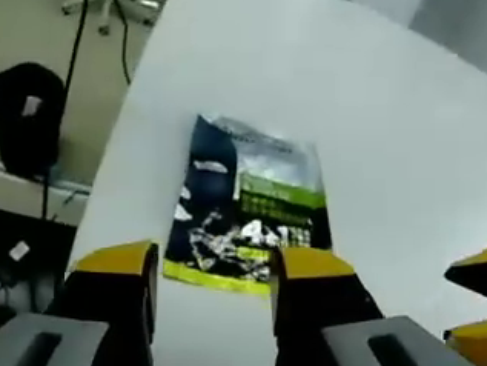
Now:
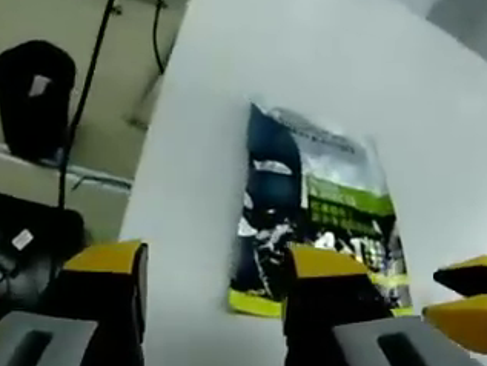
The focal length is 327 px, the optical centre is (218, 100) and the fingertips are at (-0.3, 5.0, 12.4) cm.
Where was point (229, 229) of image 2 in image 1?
[169, 216]
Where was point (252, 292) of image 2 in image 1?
[184, 263]
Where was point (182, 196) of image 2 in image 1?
[133, 190]
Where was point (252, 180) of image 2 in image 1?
[191, 177]
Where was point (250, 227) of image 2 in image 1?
[185, 213]
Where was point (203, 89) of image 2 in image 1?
[162, 105]
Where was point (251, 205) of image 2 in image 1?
[188, 196]
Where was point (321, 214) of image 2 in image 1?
[251, 205]
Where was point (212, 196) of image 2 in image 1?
[157, 190]
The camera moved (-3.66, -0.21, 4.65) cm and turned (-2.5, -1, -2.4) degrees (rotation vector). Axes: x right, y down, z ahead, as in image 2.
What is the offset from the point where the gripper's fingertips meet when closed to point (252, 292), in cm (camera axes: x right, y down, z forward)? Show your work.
In image 1: (184, 263)
Lens distortion: too large to triangulate
Estimated depth: about 13.3 cm
Right of the camera: about 1.6 cm
Down from the camera: about 9.0 cm
Offset = (right, down, depth) - fingertips = (1.6, 9.0, 13.3) - (-0.3, 5.0, 12.4) = (1.9, 4.0, 0.9) cm
Would the fingertips close on that exact spot? no
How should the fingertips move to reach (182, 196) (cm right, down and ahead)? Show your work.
In image 1: (133, 190)
Lens distortion: too large to triangulate
Estimated depth: about 16.7 cm
Right of the camera = (x - centre x) * depth / focal length = (182 - 218) * 16.7 / 327 = -1.8 cm
Down from the camera = (y - centre y) * depth / focal length = (196 - 100) * 16.7 / 327 = 4.9 cm
Offset = (right, down, depth) - fingertips = (-1.8, 4.9, 16.7) - (-0.3, 5.0, 12.4) = (-1.5, -0.1, 4.3) cm
Would the fingertips close on that exact spot? no
